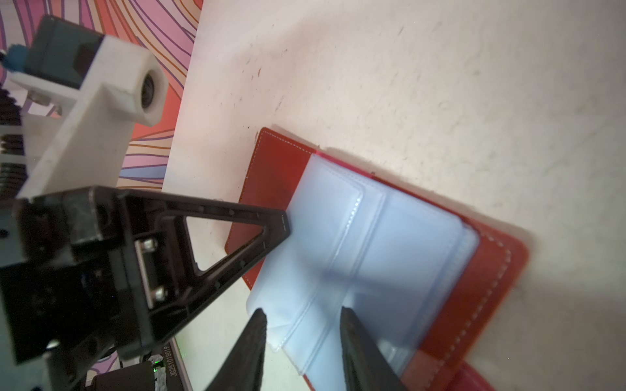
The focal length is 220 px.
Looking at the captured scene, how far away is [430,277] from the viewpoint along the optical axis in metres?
0.078

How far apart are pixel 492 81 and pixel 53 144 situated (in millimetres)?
175

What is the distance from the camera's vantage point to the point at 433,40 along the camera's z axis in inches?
3.76

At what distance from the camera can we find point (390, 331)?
0.278 ft

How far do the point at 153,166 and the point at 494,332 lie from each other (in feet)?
1.839

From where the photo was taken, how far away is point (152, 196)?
0.096 m

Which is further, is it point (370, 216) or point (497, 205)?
point (370, 216)

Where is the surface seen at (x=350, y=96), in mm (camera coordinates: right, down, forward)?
(28, -52, 124)

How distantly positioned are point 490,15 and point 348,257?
0.344 ft

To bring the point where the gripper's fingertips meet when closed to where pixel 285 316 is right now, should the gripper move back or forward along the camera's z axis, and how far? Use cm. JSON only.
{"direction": "forward", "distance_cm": 2.9}

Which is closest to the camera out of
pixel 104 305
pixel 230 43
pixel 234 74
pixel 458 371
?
pixel 458 371

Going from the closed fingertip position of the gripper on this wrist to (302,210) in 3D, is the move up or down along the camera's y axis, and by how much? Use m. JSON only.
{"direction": "up", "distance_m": 0.041}

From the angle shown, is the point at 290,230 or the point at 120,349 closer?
the point at 120,349

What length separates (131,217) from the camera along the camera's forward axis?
0.091 m

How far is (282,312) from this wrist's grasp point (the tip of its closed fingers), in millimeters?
34

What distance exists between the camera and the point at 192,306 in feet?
0.334

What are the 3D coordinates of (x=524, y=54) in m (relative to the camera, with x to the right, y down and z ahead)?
(0.075, -0.044, 0.073)

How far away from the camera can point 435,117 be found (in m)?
0.090

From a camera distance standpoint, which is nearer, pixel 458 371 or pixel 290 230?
pixel 458 371

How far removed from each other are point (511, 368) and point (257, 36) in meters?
0.278

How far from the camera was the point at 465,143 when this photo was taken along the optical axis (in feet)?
0.267

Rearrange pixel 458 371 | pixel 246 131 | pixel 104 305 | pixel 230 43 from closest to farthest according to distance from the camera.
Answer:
1. pixel 458 371
2. pixel 104 305
3. pixel 246 131
4. pixel 230 43

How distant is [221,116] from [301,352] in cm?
24.3

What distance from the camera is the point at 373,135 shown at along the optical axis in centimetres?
11.0

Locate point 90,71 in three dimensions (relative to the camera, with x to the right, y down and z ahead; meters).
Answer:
(-0.097, -0.053, 0.101)

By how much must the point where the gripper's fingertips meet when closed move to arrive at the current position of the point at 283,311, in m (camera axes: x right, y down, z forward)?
(-0.009, 0.012, 0.030)

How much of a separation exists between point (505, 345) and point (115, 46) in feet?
0.626
